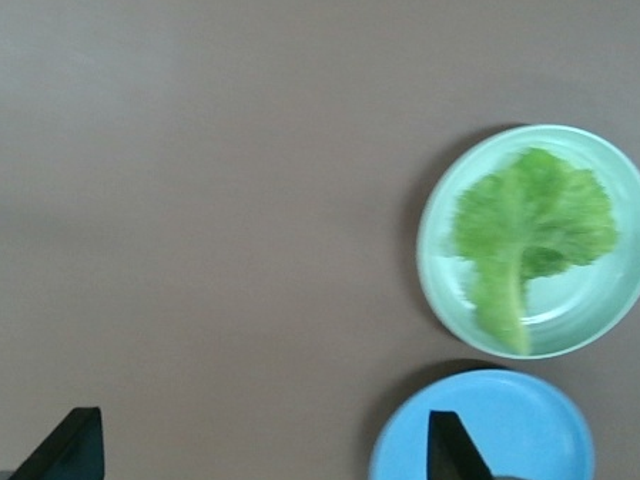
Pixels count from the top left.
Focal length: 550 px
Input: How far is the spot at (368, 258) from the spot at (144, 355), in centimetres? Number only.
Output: 21.5
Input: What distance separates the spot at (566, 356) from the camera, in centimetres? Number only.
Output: 50.9
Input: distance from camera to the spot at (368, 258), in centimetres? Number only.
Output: 48.1
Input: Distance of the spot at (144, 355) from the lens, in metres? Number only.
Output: 0.484
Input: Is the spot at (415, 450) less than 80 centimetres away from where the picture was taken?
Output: yes
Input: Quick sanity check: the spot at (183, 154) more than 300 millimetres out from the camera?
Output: yes
